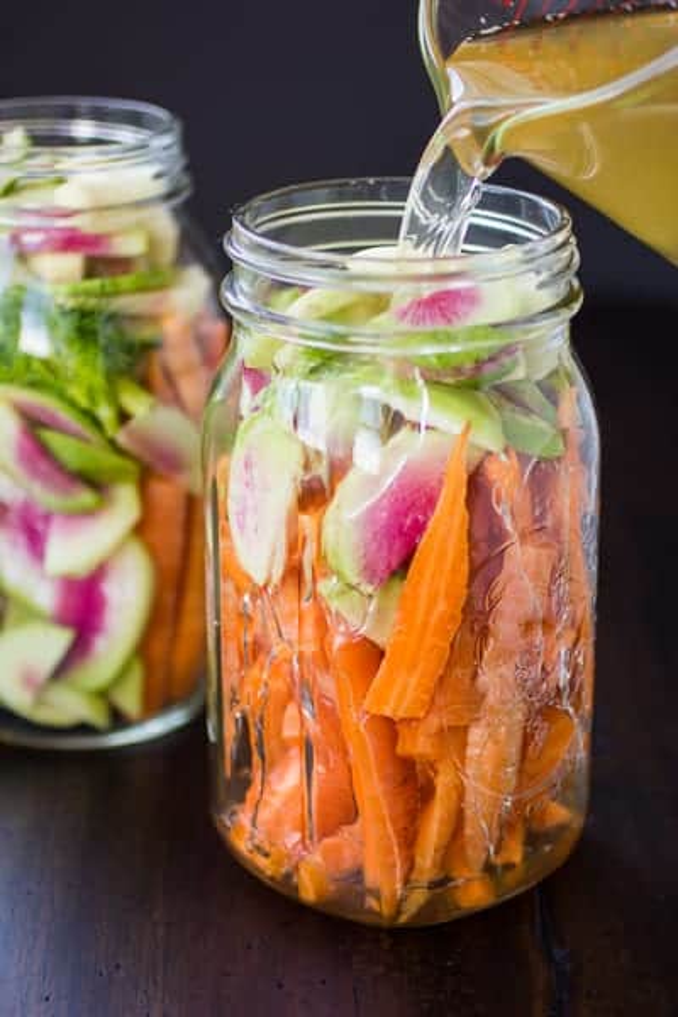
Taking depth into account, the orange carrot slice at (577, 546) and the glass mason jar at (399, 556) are 6 cm apart.
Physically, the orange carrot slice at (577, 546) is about 8 cm in length.
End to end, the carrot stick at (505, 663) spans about 10 cm.
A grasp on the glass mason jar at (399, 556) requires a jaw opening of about 10 cm.
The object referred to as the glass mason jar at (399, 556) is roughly 18 cm long.
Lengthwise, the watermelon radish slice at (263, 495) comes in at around 4 cm.
